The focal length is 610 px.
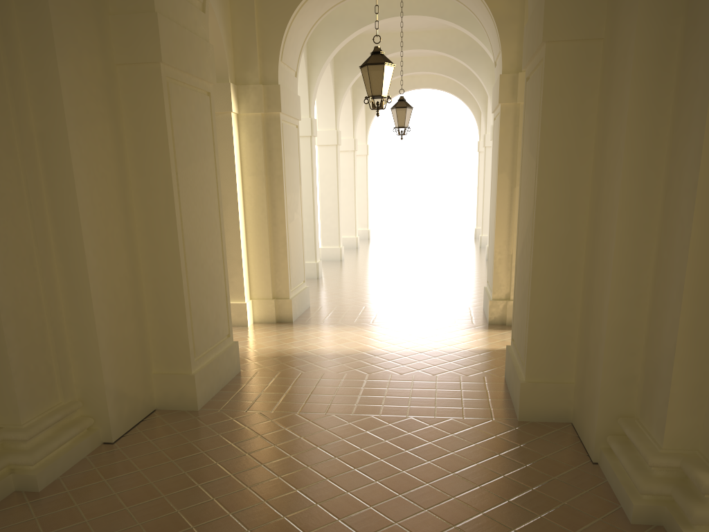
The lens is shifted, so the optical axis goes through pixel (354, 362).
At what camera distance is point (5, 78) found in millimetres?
4904

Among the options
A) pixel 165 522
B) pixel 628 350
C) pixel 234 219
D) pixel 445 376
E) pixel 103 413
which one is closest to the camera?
pixel 165 522

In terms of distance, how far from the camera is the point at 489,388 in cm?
734

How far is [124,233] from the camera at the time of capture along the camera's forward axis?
6.13 metres

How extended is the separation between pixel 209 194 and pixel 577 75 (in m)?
4.13

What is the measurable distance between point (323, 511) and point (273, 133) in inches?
299

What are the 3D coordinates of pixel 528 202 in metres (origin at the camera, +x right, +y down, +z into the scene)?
(1.79, -1.65, 6.23)

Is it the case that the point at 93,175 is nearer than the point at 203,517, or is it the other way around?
the point at 203,517

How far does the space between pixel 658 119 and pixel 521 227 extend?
2.34m

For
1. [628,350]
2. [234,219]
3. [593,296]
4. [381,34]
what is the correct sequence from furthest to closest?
[381,34] > [234,219] > [593,296] > [628,350]

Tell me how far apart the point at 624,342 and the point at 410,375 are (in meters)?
3.28

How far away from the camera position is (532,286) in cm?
596

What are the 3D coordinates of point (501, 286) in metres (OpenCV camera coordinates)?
(2.53, -1.31, 10.42)

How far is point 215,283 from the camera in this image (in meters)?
7.40

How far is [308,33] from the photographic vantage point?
10.9 m

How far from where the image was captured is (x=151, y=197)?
6.25 m

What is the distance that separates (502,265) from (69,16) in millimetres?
7265

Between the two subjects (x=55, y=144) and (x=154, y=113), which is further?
(x=154, y=113)

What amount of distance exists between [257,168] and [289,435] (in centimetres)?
595

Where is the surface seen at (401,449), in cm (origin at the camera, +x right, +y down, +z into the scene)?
(45, 81, 572)

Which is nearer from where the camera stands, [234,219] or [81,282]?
[81,282]

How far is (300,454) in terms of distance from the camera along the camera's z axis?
18.5ft

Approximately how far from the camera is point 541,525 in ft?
14.5
